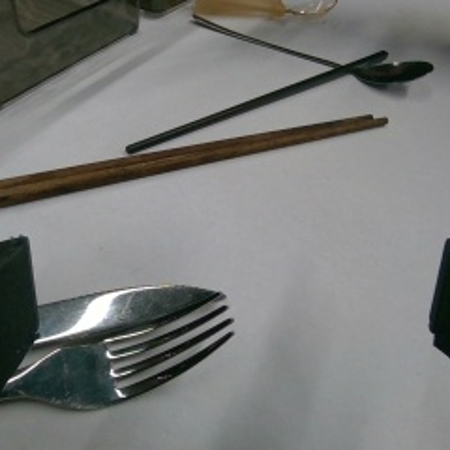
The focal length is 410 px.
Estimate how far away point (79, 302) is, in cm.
14.7
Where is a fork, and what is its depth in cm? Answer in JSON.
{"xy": [74, 379], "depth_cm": 12.9}
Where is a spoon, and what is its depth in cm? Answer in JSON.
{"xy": [385, 74], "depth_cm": 28.7}
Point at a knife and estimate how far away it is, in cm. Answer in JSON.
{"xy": [81, 319], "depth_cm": 14.3}
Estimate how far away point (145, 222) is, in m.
0.181
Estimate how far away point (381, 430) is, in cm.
13.5
